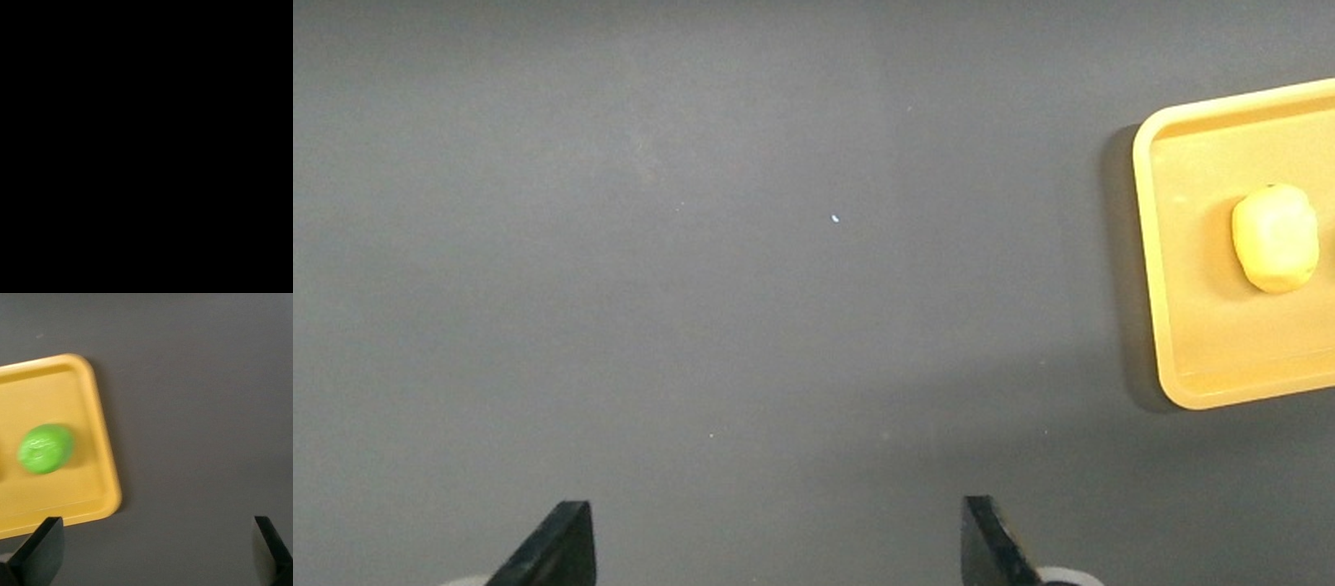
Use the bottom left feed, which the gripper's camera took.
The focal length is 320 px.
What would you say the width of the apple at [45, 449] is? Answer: It measures about 76 millimetres.
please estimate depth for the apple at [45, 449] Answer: Maybe 459 millimetres.
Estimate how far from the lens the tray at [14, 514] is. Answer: Approximately 526 millimetres.
